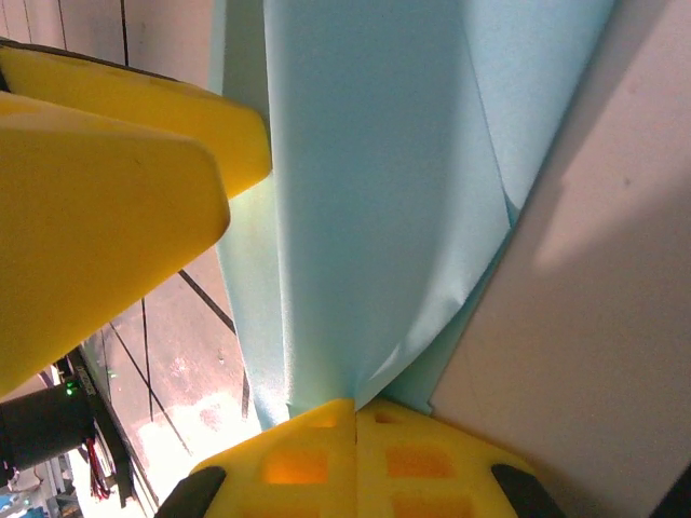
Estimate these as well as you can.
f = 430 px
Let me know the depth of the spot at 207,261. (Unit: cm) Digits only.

14.5

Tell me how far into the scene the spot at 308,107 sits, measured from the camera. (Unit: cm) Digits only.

8.1

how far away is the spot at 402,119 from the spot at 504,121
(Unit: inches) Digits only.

0.7

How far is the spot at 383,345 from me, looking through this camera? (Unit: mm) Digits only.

82

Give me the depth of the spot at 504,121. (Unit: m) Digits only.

0.058

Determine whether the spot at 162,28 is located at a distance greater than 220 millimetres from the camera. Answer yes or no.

No

